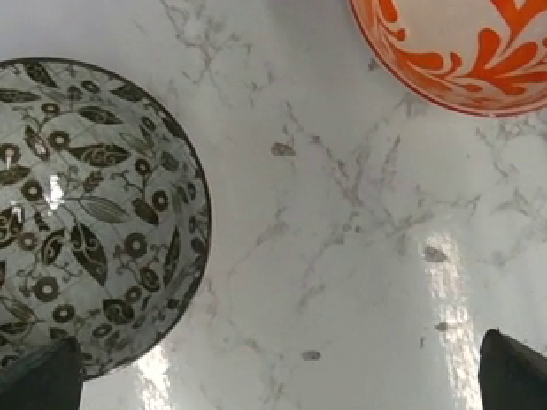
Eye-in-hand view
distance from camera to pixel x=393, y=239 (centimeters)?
Roughly 31.9 centimeters.
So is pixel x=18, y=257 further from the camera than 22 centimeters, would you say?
yes
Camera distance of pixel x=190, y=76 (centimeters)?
Around 31.2 centimeters.
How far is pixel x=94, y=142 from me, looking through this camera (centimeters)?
It's 29.0 centimeters away.
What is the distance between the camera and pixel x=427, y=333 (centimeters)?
Depth: 31.9 centimeters.
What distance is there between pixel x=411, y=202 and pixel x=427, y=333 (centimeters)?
Estimated: 6.1 centimeters.
